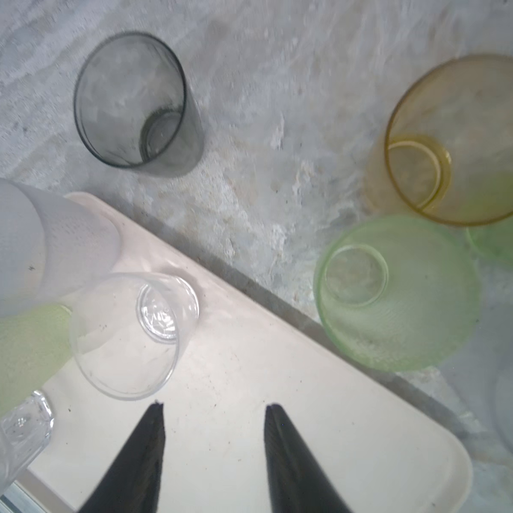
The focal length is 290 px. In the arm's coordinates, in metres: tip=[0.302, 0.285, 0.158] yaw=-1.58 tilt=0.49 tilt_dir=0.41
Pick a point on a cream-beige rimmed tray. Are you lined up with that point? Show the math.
Cream-beige rimmed tray: at (394, 462)
Spot straight below the gripper: (249, 318)
Gap right in the image ≈ 0.110 m
Gap up in the image ≈ -0.097 m
Image right, in the arm's axes = (cos(yaw), sin(yaw)) = (cos(-1.58), sin(-1.58)) = (-0.009, -1.000)
Image up, in the arm's axes = (-sin(yaw), cos(yaw)) = (1.000, -0.009)
Move = gap right × image right + gap up × image up = 0.110 × (-0.009, -1.000) + (-0.097) × (1.000, -0.009) = (-0.098, -0.109) m
New position = tip + move = (0.302, 0.285) + (-0.098, -0.109) = (0.204, 0.176) m
Length of the move = √((-0.098)² + (-0.109)²) = 0.147 m
Lined up (within 0.02 m)? 0.147 ≥ 0.02, so no
